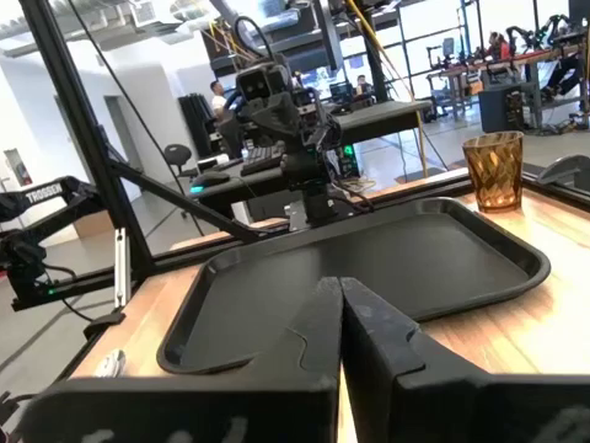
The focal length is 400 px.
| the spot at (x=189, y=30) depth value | 4852 millimeters |
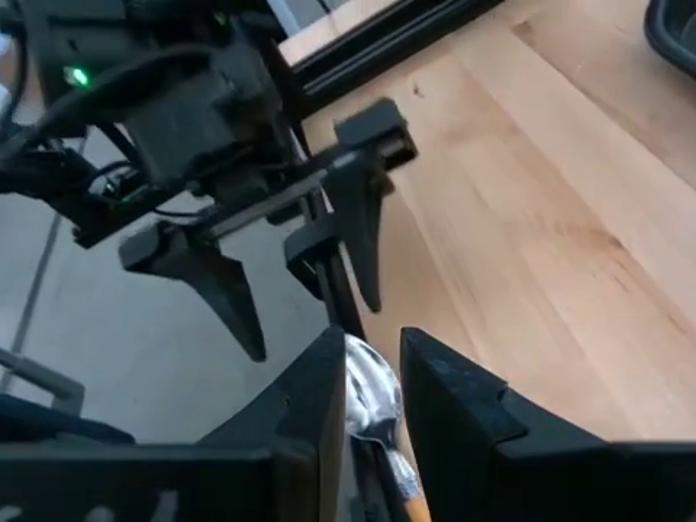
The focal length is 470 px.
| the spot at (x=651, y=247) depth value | 245 millimeters |
